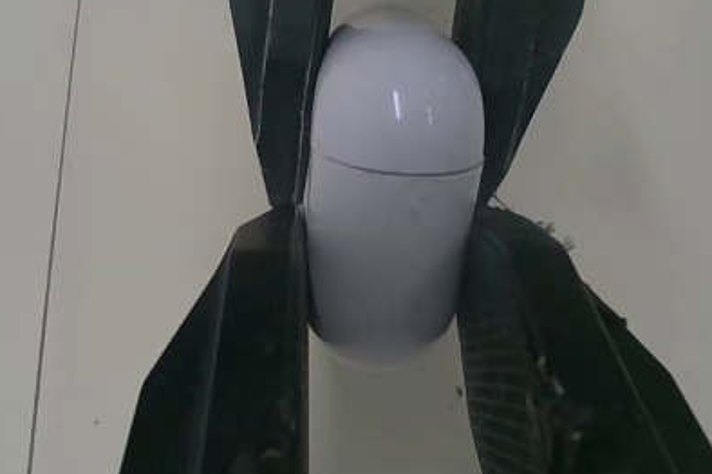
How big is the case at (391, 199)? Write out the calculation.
Real size ≈ 4.1 cm
Endpoints: (376, 358), (409, 16)
Size in pixels = sqrt((409 - 376)^2 + (358 - 16)^2) = 344 px
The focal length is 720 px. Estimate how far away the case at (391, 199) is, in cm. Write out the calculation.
Depth = focal length * real size / size in pixels = 720 * 4.1 / 344 = 8.6 cm
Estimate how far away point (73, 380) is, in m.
0.225
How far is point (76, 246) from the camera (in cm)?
24.4
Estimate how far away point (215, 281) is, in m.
0.074
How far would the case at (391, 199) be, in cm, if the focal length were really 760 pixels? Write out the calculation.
Depth = focal length * real size / size in pixels = 760 * 4.1 / 344 = 9.1 cm
